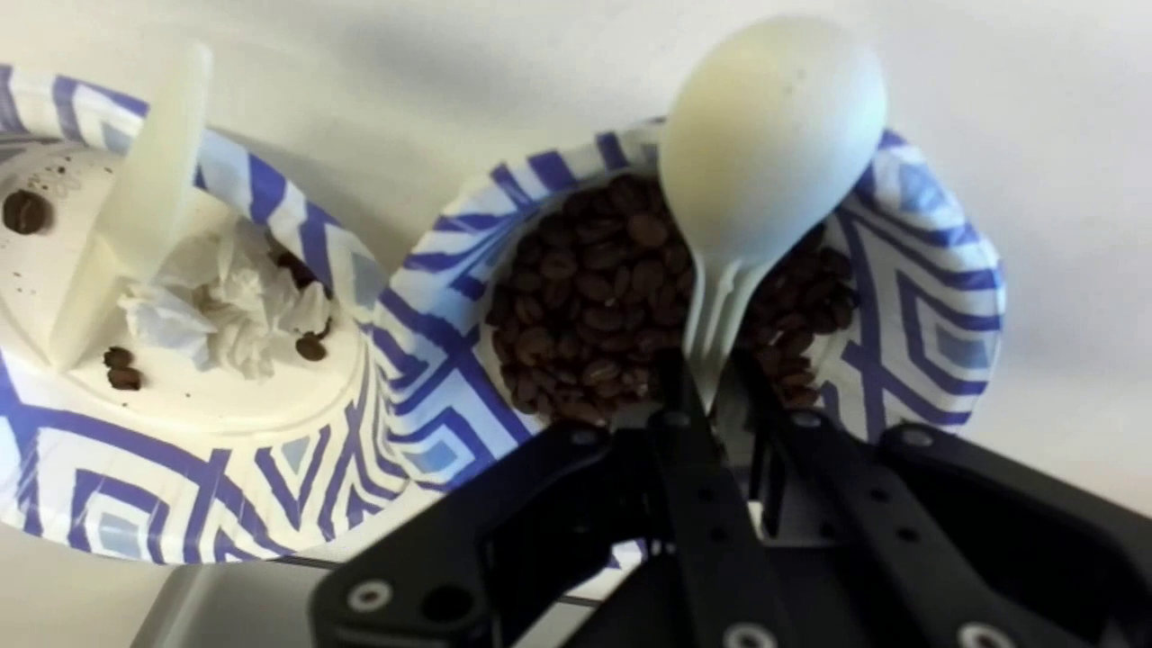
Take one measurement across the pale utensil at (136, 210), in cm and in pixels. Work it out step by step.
Actual span ~ 1.4 cm
Opposite edges: (106, 197), (181, 229)
Apparent span = sqrt((181 - 106)**2 + (229 - 197)**2) = 82 px
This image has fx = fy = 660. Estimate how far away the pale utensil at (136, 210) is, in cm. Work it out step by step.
Depth = focal length * actual span / apparent span = 660 * 1.4 / 82 = 11.3 cm
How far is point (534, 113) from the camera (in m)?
0.151
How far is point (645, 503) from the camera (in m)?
0.122
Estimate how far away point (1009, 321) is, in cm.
18.6
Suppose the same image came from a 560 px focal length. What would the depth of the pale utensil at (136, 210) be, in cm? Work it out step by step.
Depth = focal length * actual span / apparent span = 560 * 1.4 / 82 = 9.6 cm
